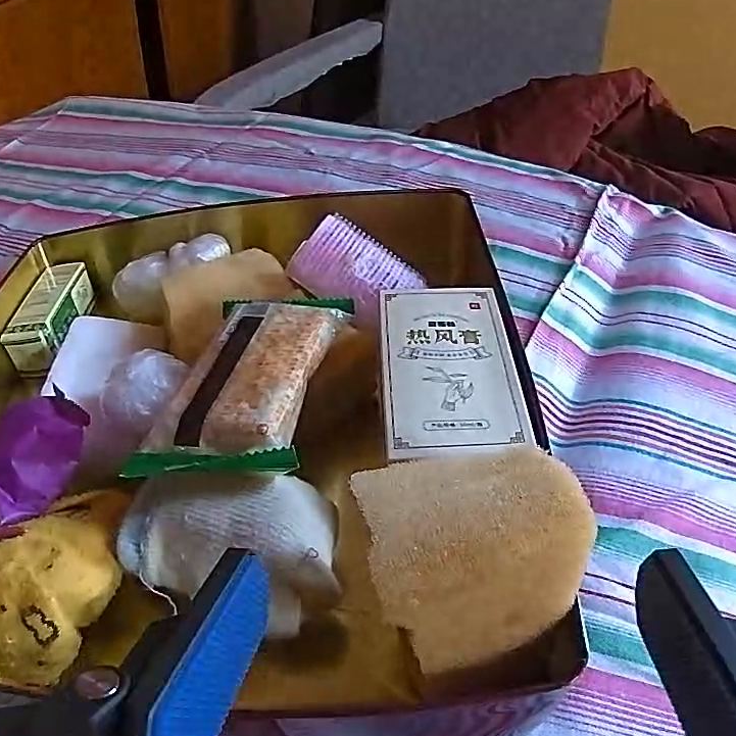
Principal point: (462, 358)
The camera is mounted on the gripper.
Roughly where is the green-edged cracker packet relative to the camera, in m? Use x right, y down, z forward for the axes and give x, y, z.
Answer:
(-0.073, -0.003, 0.222)
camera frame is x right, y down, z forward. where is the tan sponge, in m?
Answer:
(0.006, 0.043, 0.150)
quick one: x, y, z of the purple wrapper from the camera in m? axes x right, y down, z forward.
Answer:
(-0.157, 0.026, 0.195)
